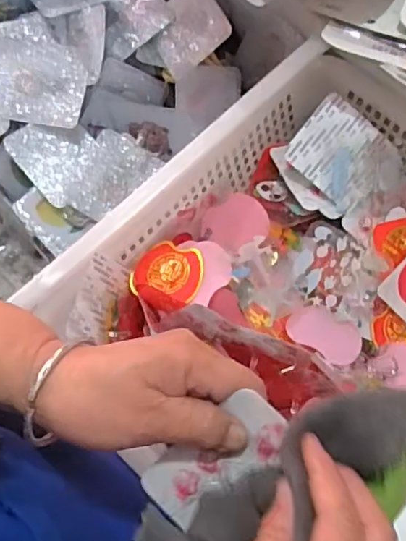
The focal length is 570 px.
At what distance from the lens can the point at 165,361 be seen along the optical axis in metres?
0.273

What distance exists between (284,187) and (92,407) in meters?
0.332

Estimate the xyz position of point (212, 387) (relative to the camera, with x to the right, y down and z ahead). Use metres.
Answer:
(0.005, 0.058, 0.279)

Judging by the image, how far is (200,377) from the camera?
0.276 meters

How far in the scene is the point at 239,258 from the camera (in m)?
0.474

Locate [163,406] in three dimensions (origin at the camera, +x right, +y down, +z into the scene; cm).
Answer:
(-1.9, 6.5, 27.0)

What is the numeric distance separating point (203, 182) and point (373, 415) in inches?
11.38

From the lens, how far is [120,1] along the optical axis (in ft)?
1.989

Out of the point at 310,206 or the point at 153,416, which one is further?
the point at 310,206

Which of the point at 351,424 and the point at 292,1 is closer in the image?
the point at 351,424

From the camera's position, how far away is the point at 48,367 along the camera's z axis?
277 millimetres

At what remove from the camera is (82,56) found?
21.47 inches

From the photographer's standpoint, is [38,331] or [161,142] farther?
[161,142]

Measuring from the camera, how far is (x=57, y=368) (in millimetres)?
275

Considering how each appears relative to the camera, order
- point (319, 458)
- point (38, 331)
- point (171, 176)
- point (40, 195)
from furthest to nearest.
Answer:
point (40, 195)
point (171, 176)
point (38, 331)
point (319, 458)

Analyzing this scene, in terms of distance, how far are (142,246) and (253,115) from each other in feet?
0.494

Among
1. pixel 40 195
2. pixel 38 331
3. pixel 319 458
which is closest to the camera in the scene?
pixel 319 458

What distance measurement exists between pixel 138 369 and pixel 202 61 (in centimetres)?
38.0

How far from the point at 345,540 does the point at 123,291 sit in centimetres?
29.7

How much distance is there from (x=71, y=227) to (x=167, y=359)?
0.988 feet

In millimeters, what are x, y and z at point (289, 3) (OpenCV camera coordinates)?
(79, -244, 515)

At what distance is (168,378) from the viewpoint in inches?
10.72

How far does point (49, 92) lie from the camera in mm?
550
